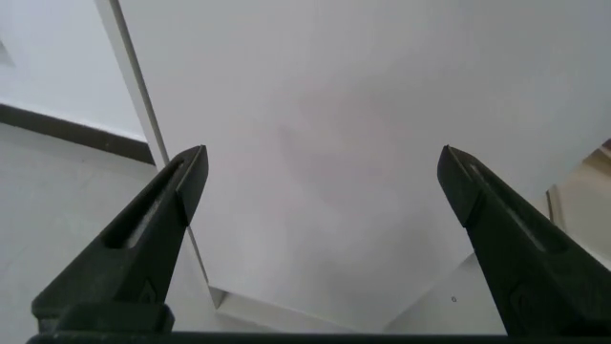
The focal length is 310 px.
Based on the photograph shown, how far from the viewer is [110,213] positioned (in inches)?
25.42

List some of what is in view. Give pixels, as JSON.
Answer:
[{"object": "pale door", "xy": [383, 96]}]
